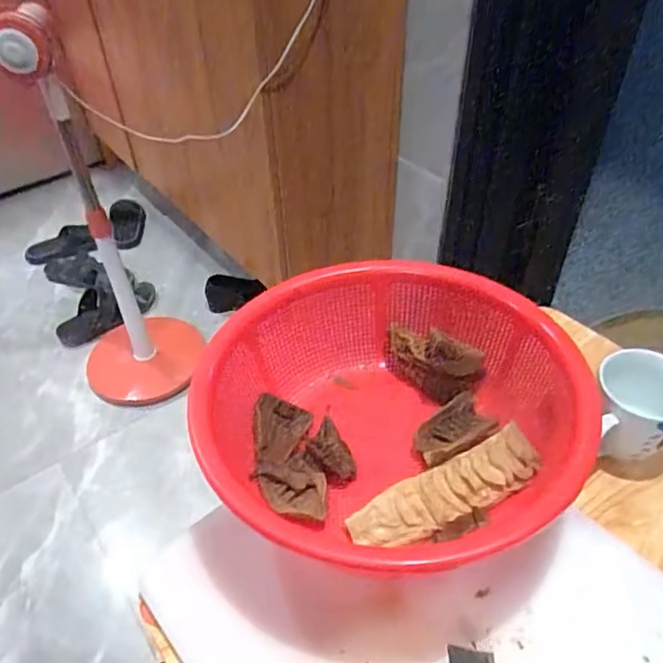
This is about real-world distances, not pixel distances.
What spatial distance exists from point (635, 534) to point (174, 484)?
0.862m

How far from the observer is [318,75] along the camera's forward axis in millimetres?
1054

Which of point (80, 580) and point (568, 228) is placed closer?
point (80, 580)

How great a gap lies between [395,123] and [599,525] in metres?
0.956

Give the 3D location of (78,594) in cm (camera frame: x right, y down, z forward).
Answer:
(-44.0, 45.7, 99.7)

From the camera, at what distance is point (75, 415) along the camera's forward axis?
1.291m

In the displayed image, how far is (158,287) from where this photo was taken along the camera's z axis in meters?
1.694

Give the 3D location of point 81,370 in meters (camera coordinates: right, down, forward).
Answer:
(-0.609, 0.094, 1.396)

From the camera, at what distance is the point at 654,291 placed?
1715 mm

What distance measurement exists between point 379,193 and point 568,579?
3.759 ft

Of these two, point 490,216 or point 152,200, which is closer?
point 490,216

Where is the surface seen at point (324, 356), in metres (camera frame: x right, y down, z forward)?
(-0.007, 0.027, 0.616)

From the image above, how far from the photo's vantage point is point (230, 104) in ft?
3.009

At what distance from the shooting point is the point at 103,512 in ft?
3.622

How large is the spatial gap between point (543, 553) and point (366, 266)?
309 mm

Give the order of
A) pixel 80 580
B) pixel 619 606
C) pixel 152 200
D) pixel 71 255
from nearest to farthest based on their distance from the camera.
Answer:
pixel 619 606 < pixel 80 580 < pixel 71 255 < pixel 152 200

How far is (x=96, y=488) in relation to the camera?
113.8 centimetres

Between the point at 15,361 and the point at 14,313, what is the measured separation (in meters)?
0.201

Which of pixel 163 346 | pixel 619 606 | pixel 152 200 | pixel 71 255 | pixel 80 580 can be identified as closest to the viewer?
pixel 619 606

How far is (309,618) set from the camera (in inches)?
18.01

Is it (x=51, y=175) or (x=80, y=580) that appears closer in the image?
(x=80, y=580)

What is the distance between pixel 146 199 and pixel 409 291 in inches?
61.31

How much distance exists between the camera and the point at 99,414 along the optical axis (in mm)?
1283
